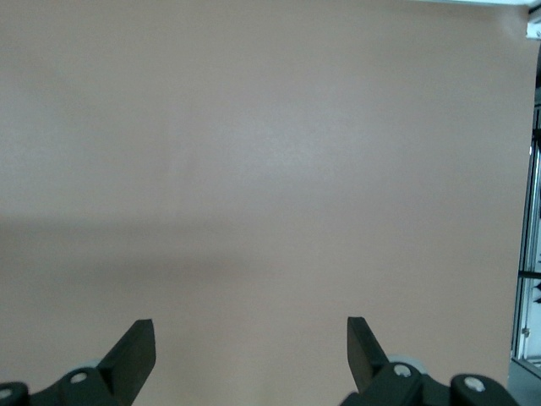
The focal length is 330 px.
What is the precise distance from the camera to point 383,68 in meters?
0.654

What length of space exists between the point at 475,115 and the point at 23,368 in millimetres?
1052

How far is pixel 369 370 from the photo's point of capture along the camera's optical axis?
0.375 ft

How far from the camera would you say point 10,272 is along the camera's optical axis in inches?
24.63

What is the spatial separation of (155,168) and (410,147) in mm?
516

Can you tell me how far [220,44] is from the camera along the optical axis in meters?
0.624

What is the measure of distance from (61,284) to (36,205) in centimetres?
16.1

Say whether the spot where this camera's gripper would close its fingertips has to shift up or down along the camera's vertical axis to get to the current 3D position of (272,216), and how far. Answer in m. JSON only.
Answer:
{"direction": "up", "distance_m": 0.034}

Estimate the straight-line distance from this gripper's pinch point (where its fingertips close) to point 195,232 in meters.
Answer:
0.506

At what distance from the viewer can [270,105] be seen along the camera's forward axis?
2.113 ft

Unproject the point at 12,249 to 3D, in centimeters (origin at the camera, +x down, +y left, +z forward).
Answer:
(8.6, 50.0, 62.2)

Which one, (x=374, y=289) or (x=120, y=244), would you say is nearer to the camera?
(x=120, y=244)

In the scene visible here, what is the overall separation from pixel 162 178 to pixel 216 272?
214 mm

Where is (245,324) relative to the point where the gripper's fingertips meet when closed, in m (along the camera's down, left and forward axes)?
(0.188, 0.045, 0.510)

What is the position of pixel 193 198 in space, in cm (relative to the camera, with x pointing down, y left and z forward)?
(-1.2, 15.6, 64.4)

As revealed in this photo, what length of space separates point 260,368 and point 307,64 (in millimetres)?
628

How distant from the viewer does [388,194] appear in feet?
2.227

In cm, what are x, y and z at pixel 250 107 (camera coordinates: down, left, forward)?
(-18.9, 4.3, 64.1)

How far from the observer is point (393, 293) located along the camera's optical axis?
27.47 inches

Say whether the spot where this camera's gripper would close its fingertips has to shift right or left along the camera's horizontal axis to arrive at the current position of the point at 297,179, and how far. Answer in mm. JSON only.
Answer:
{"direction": "right", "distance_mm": 60}

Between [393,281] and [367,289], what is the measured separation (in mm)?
60

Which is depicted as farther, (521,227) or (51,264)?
(521,227)

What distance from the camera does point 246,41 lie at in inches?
24.71

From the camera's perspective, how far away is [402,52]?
2.148ft
